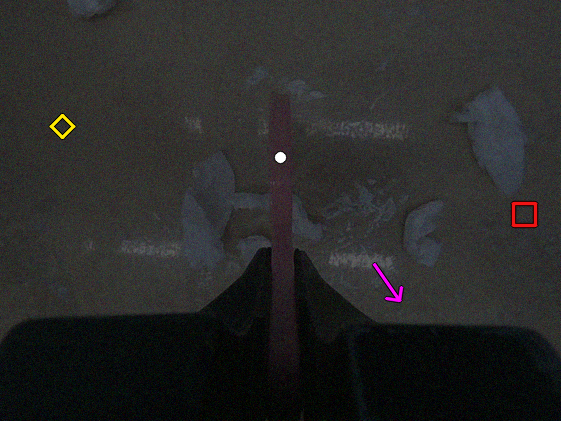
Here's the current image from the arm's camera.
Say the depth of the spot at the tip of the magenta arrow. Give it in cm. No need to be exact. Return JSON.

{"estimate_cm": 33}

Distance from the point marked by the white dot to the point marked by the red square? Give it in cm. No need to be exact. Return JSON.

{"estimate_cm": 27}

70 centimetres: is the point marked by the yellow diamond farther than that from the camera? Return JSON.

{"estimate": false}

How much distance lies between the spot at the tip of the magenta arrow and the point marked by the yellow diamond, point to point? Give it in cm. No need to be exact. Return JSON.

{"estimate_cm": 36}

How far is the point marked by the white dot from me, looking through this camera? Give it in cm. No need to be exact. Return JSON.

{"estimate_cm": 14}

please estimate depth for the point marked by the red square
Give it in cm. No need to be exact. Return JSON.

{"estimate_cm": 31}

